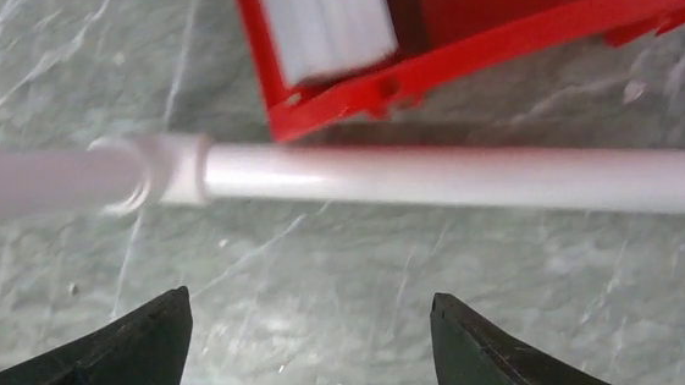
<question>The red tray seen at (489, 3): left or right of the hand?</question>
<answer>right</answer>
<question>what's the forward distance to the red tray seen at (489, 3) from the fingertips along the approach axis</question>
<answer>5.5 inches</answer>
